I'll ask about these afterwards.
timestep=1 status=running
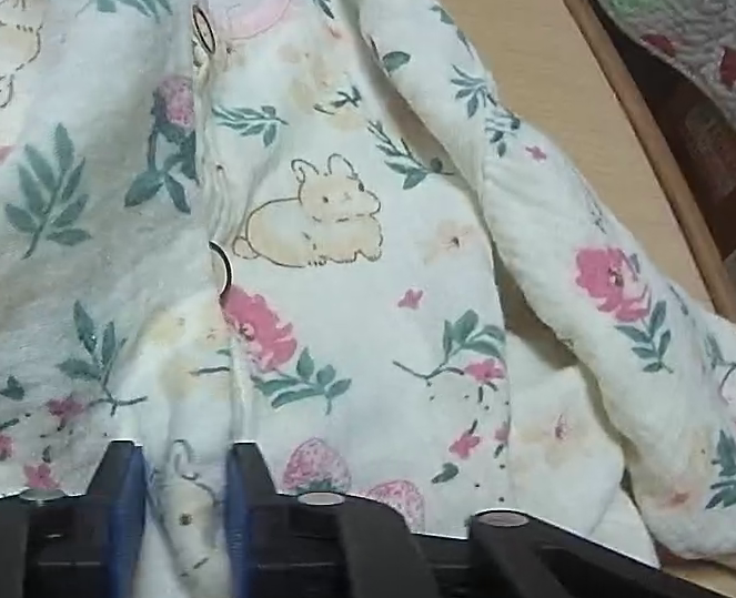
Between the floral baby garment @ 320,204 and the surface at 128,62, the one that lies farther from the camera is the floral baby garment @ 320,204.
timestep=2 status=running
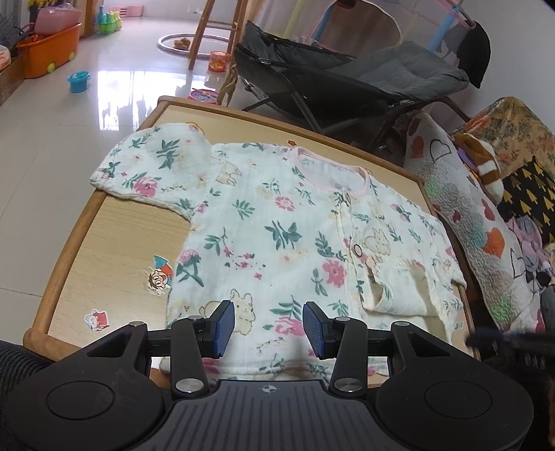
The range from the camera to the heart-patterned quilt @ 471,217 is 79.6cm.
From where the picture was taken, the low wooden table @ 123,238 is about 21.4cm away.
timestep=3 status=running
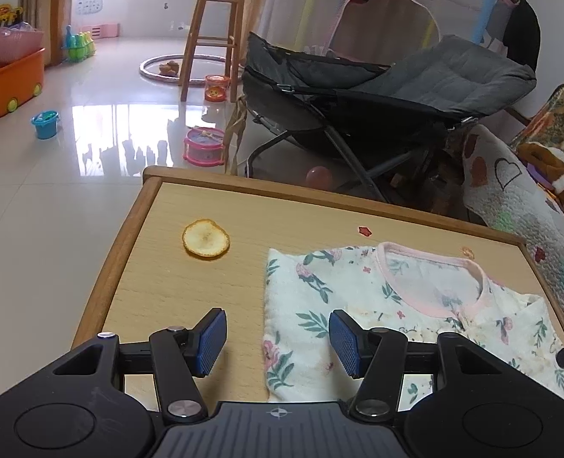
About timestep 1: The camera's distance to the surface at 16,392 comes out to 14.5cm.
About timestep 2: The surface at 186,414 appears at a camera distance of 4.5cm.
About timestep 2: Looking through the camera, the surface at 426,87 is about 73.4cm away.
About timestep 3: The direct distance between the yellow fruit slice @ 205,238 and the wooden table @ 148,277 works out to 5.6cm.
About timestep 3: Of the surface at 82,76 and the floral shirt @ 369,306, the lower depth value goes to the floral shirt @ 369,306.
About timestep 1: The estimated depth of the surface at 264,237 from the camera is 22.1cm.
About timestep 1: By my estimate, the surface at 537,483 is 19.5cm from the camera.
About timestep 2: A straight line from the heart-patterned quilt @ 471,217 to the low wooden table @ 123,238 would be 103.0cm long.
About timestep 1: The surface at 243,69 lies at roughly 25.4cm from the camera.
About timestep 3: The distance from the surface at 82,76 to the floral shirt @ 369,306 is 248.4cm.
